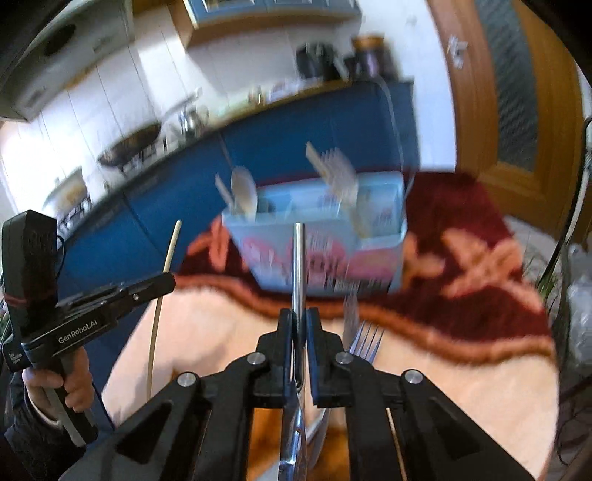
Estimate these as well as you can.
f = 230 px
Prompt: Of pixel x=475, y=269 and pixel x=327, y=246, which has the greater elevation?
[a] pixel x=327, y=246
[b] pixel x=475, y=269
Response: [a]

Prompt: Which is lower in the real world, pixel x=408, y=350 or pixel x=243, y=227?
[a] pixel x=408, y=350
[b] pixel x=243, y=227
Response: [a]

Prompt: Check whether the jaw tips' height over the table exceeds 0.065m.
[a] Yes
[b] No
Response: [a]

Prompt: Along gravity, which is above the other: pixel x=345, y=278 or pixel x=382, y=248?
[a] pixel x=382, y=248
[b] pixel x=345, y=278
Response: [a]

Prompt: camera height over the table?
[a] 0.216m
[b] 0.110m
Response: [a]

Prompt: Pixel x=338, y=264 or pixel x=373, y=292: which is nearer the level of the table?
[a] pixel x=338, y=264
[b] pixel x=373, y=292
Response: [b]

